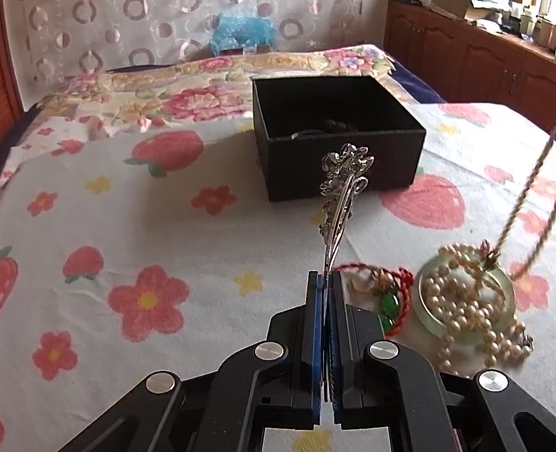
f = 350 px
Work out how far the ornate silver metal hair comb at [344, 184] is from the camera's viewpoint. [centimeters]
13.5
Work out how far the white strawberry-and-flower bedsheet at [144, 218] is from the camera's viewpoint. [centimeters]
26.5
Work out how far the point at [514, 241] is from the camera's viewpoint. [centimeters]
23.6
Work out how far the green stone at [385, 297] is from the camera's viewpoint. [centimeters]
20.4
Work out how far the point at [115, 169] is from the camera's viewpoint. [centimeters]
31.5
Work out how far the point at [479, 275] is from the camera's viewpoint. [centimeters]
19.9
